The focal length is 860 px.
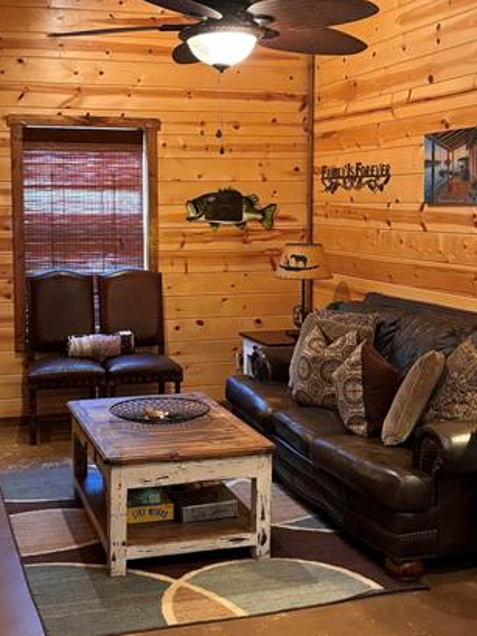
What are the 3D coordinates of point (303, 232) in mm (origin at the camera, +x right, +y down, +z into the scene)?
(485, -642, 6444)

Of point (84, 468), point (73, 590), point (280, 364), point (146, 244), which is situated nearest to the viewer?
point (73, 590)

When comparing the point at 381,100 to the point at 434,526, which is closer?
the point at 434,526

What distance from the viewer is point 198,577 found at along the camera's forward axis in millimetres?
3502

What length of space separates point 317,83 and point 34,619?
434 centimetres

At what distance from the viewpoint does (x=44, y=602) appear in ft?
10.7

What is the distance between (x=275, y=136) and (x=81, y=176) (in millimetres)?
1451

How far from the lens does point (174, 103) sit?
601 centimetres

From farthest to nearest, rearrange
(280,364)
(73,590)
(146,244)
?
(146,244)
(280,364)
(73,590)

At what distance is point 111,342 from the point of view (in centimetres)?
563

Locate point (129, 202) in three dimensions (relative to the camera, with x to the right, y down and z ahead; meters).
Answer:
(-0.78, -0.82, 6.10)

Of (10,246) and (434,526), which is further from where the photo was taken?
(10,246)

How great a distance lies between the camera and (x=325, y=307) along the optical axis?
19.7 feet

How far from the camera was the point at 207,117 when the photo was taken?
20.0ft

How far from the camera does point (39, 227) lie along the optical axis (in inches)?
232

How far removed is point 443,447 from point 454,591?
1.81 feet

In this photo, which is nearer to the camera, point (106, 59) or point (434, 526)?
point (434, 526)

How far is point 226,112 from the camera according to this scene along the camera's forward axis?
615cm

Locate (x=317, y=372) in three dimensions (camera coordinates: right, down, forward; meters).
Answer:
(0.41, 0.28, 4.55)

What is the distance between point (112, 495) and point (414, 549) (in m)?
1.21

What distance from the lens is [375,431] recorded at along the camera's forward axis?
3.91 m

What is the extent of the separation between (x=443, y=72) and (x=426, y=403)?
78.1 inches

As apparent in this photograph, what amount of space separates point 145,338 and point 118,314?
25 cm
